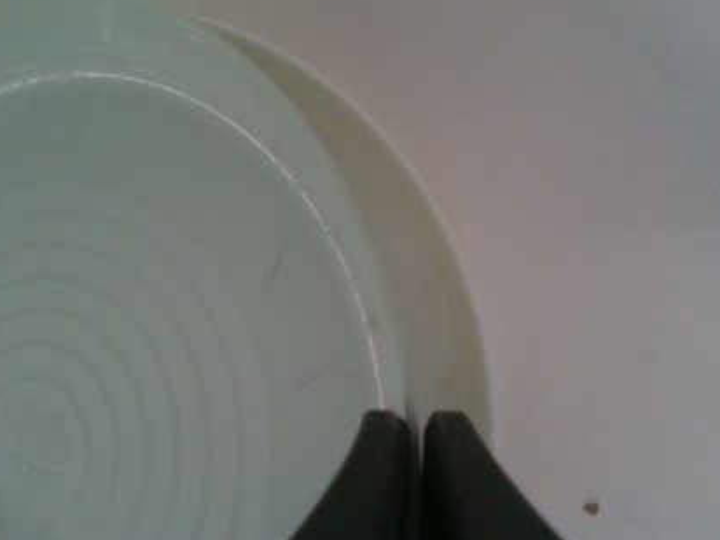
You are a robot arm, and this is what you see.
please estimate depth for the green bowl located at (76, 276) The green bowl located at (76, 276) sits about 19.7 centimeters away.
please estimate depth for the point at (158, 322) The point at (158, 322) sits about 19.1 centimeters away.
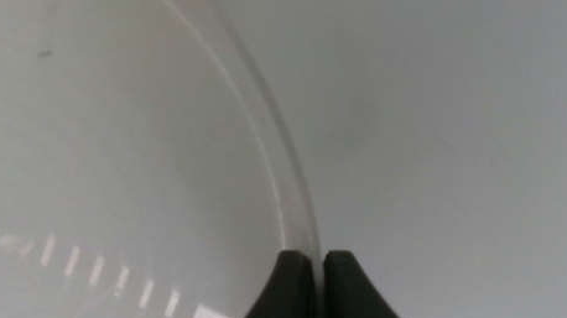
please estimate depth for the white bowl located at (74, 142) The white bowl located at (74, 142) sits about 13.5 centimeters away.
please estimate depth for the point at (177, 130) The point at (177, 130) sits about 13.3 centimeters away.
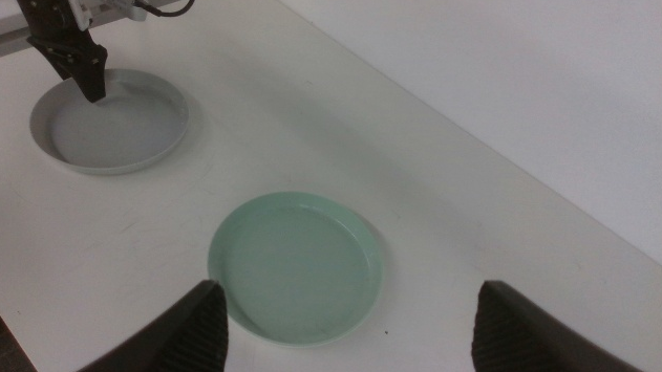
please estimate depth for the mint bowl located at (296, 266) The mint bowl located at (296, 266) sits about 52.4 centimeters away.
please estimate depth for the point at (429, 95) The point at (429, 95) sits about 72.6 centimeters away.
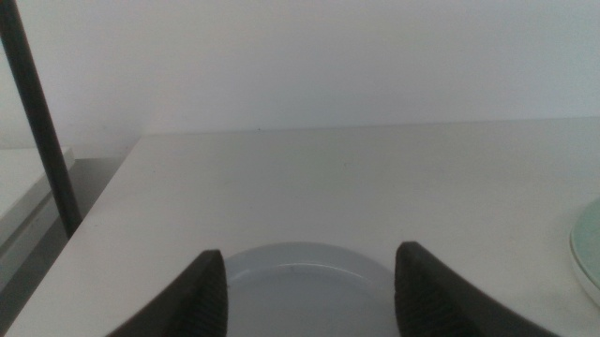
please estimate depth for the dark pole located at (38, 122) The dark pole located at (38, 122) sits about 39.6 centimeters away.
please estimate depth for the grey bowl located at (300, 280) The grey bowl located at (300, 280) sits about 35.8 centimeters away.
